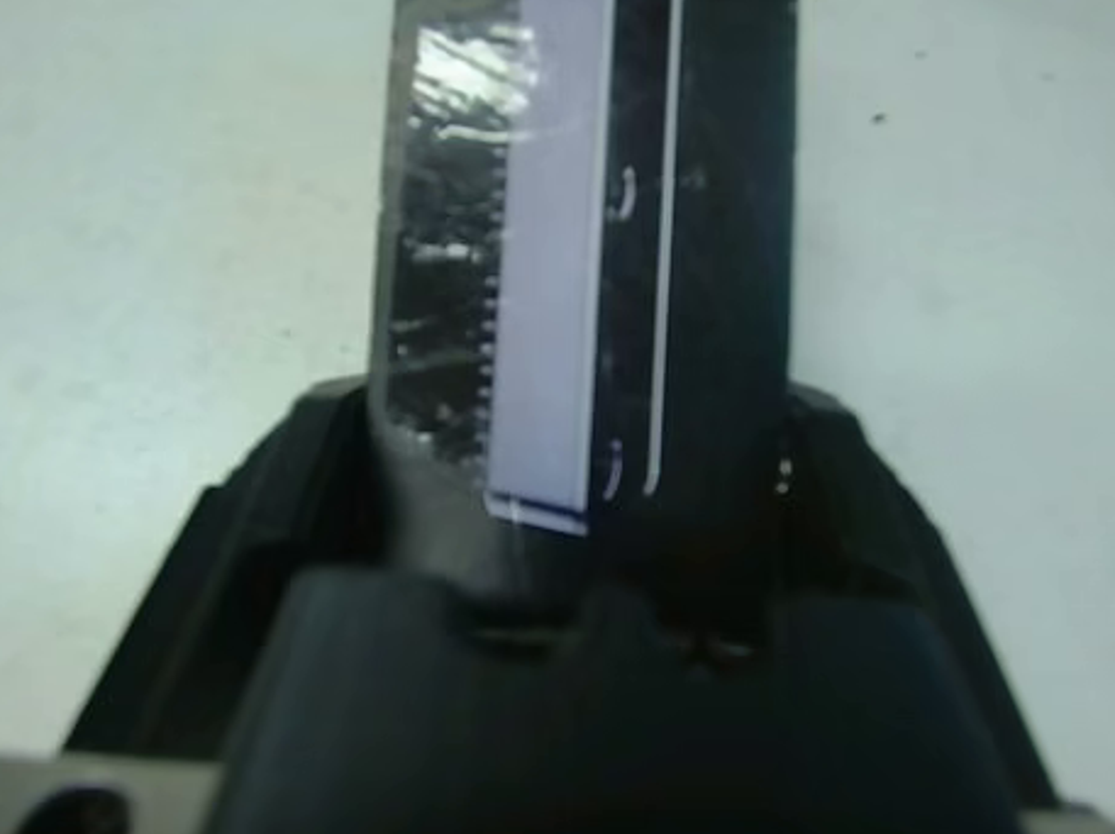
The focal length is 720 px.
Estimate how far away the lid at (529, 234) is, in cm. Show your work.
Physical size ≈ 5.9 cm
Opposite edges: (382, 230), (790, 242)
Size in the image = √((790 − 382)² + (242 − 230)²) = 408 px
Depth = focal length × physical size / size in the image = 720 × 5.9 / 408 = 10.4 cm
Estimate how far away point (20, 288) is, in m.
0.140
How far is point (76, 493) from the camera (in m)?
0.125
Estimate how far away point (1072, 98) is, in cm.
19.8
